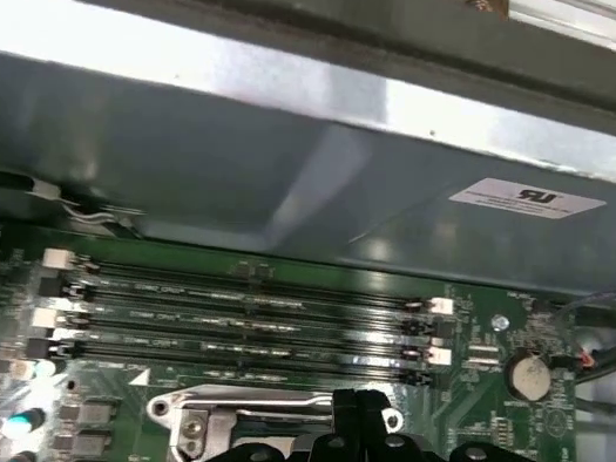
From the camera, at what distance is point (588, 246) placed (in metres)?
0.135

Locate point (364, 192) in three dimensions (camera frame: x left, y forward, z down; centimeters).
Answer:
(-1.3, 11.0, -0.9)

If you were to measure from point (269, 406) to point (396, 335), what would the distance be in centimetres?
6.1

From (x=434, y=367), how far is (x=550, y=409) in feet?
0.241

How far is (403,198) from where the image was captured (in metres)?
0.112

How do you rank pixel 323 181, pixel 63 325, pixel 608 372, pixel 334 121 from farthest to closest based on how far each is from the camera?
pixel 608 372, pixel 63 325, pixel 323 181, pixel 334 121

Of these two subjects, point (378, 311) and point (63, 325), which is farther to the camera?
point (378, 311)

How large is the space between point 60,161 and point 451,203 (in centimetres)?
9.8

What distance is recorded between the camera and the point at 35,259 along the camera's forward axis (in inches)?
6.96

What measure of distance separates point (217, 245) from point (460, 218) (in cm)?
10.4

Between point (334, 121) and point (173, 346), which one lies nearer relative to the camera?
point (334, 121)

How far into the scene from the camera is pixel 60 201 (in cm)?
14.9

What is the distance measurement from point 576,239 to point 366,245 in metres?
0.066

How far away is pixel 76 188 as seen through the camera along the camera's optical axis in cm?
14.4

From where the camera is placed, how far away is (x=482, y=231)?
131mm

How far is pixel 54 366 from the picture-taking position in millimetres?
166

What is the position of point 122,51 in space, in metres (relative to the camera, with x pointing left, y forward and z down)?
(0.018, 0.046, -0.018)

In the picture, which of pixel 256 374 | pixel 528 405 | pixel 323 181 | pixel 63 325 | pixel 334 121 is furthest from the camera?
pixel 528 405

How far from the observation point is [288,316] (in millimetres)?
192

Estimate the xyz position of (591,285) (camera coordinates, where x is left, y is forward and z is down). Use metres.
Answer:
(-0.123, 0.195, 0.024)

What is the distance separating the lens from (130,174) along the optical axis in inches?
4.84

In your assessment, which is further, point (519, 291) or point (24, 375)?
point (519, 291)

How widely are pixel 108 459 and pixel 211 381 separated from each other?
4.4 centimetres
